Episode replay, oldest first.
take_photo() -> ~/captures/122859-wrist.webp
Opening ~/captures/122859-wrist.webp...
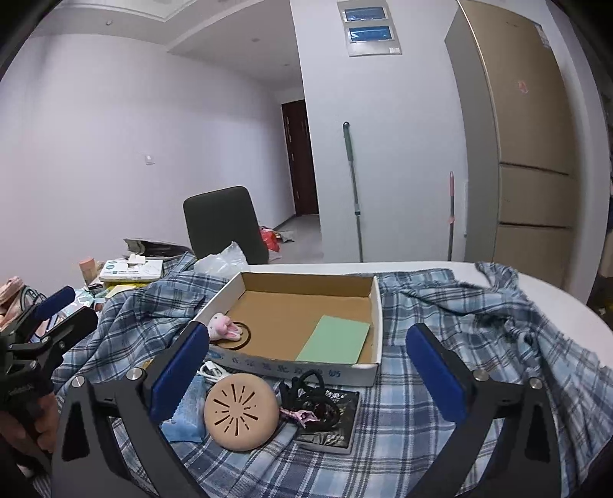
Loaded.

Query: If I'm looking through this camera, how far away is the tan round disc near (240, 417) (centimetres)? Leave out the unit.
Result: 17.6
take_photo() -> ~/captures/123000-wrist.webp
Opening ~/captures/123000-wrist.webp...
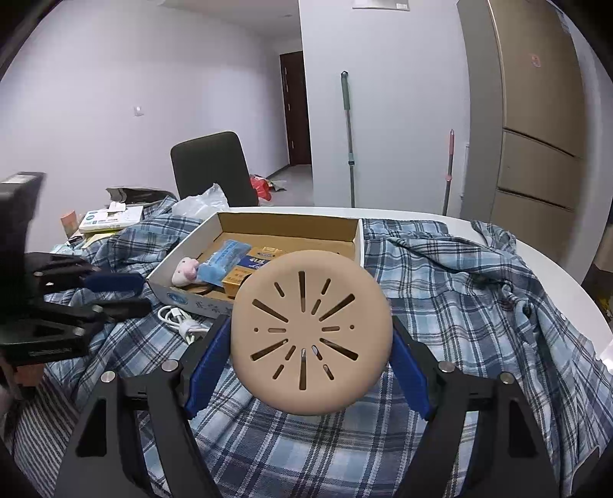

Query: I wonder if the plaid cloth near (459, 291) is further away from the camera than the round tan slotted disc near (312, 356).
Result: yes
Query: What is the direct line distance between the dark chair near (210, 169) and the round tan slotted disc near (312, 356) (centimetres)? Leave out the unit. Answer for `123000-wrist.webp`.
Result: 109.4
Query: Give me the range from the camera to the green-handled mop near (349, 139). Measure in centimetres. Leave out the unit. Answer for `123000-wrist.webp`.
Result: 121.4
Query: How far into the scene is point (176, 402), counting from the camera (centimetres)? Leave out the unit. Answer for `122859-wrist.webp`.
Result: 6.5
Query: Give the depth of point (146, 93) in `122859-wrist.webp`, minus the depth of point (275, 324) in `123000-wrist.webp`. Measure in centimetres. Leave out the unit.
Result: 117.6
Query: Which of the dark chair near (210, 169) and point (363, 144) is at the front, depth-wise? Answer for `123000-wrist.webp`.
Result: dark chair near (210, 169)
